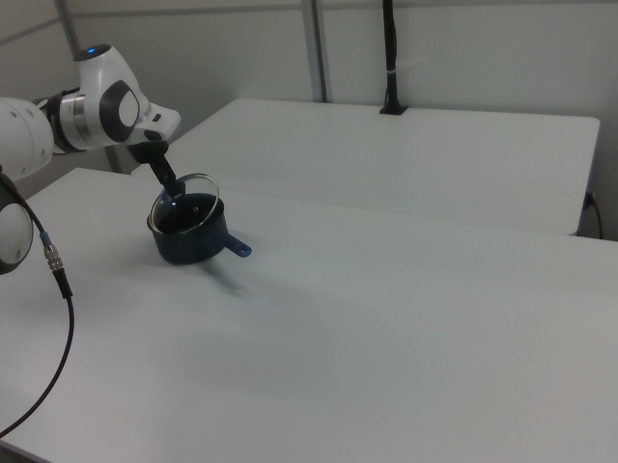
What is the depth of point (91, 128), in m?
0.970
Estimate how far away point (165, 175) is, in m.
1.155
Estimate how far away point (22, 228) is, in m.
0.659
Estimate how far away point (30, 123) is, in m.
0.754
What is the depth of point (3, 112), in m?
0.729
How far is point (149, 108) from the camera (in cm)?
109.8
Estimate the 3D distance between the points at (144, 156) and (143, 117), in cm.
8.8
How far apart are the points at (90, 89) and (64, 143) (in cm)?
10.3
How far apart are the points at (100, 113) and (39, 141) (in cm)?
21.0
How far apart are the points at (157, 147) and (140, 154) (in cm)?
3.6
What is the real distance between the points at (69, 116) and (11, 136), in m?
0.262
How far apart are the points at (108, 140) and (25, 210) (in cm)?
33.7
